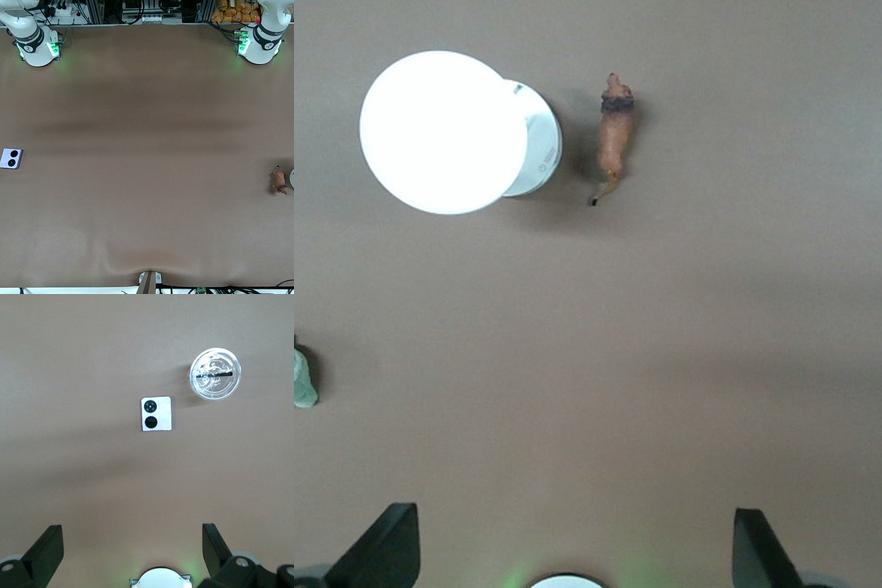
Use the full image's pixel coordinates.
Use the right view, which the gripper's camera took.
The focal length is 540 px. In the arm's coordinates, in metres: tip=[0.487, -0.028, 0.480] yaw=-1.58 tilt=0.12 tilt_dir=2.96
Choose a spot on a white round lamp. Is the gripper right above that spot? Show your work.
White round lamp: pixel (453, 132)
Spot straight below the gripper: (610, 306)
Gap right in the picture ≈ -0.104 m
Gap up in the picture ≈ 0.162 m
Picture right, in the arm's axes = (cos(yaw), sin(yaw)) = (cos(-1.58), sin(-1.58)) = (-0.009, -1.000)
Picture up, in the arm's axes = (-sin(yaw), cos(yaw)) = (1.000, -0.009)
Move = gap right · picture right + gap up · picture up = -0.104 · (-0.009, -1.000) + 0.162 · (1.000, -0.009) = (0.163, 0.103) m
Goal = tip + move = (0.487, -0.028) + (0.163, 0.103) = (0.650, 0.075) m
Length of the move = √(0.163² + 0.103²) = 0.193 m
Lined up (within 0.02 m)? 0.193 ≥ 0.02, so no
